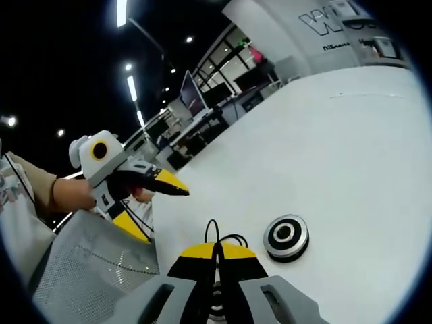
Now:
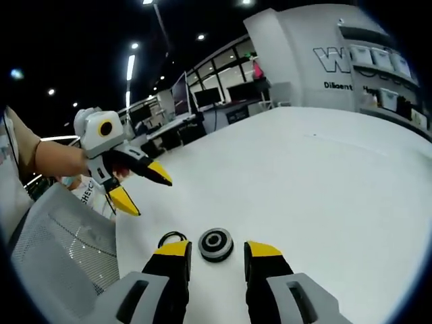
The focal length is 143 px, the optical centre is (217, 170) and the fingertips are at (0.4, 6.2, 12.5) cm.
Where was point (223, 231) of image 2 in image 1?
[294, 218]
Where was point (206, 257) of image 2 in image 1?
[275, 257]
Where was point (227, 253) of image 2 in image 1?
[303, 248]
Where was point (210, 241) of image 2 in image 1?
[279, 235]
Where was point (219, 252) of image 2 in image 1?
[293, 248]
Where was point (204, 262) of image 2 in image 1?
[272, 264]
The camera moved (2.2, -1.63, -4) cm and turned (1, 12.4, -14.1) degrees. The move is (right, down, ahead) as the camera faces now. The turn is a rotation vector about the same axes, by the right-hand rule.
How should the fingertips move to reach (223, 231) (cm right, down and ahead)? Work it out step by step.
Match in image 1: (294, 218)
Lens distortion: too large to triangulate
Depth ≈ 16.3 cm
Right of the camera ≈ 0.6 cm
Down from the camera ≈ 7.3 cm
Offset = (right, down, depth) - fingertips = (0.6, 7.3, 16.3) - (0.4, 6.2, 12.5) = (0.2, 1.1, 3.8) cm
If I closed now, would that point be between the fingertips? no
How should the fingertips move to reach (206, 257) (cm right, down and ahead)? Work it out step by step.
Match in image 1: (275, 257)
Lens distortion: too large to triangulate
Depth ≈ 14.5 cm
Right of the camera ≈ -1.4 cm
Down from the camera ≈ 10.1 cm
Offset = (right, down, depth) - fingertips = (-1.4, 10.1, 14.5) - (0.4, 6.2, 12.5) = (-1.8, 3.9, 2.0) cm
If I closed now, would that point be between the fingertips? no
